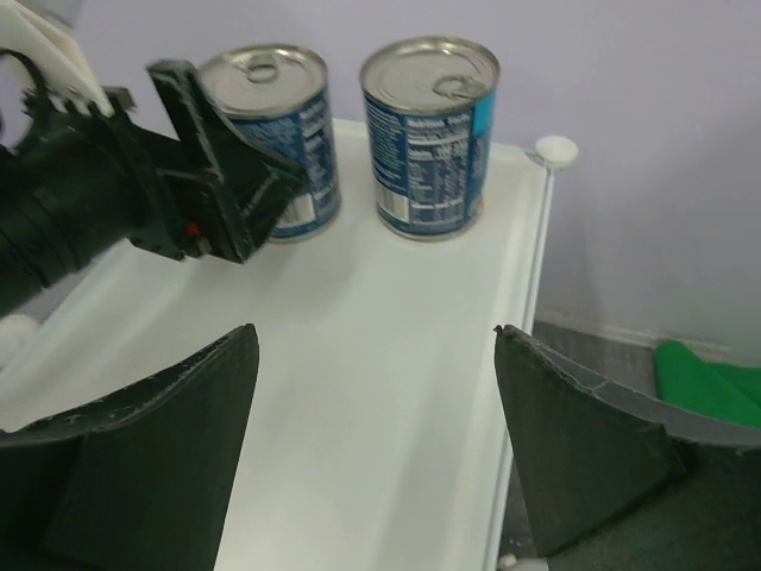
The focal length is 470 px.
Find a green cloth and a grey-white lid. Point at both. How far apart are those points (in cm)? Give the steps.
Green cloth: at (722, 391), depth ≈ 54.3 cm
Grey-white lid: at (432, 74), depth ≈ 28.8 cm
Offset across the image ≈ 45.2 cm
Depth offset = 54.3 - 28.8 = 25.5 cm
Total distance = √(offset across the image² + depth offset²) = √(45.2² + 25.5²) = 51.9 cm
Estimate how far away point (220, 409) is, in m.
0.12
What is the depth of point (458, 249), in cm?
33.7
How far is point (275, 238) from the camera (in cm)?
35.0
